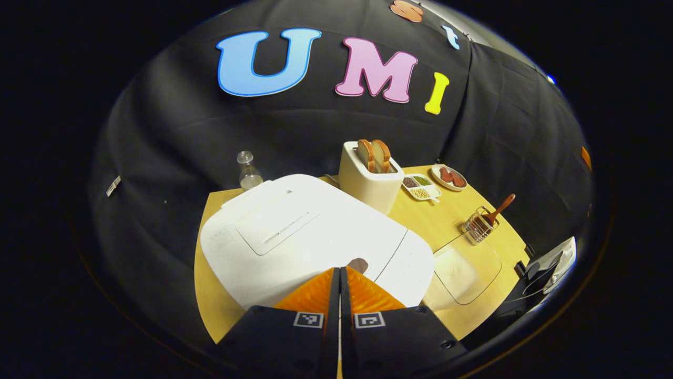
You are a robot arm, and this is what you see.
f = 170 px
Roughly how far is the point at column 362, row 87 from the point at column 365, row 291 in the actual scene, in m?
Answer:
0.637
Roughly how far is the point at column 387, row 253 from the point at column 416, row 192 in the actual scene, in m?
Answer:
0.484
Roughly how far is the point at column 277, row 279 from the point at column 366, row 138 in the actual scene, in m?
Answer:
0.647
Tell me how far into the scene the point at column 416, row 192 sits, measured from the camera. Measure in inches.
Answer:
23.2
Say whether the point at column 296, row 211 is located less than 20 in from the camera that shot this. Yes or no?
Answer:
Yes.
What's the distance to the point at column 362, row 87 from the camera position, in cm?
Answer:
48.2
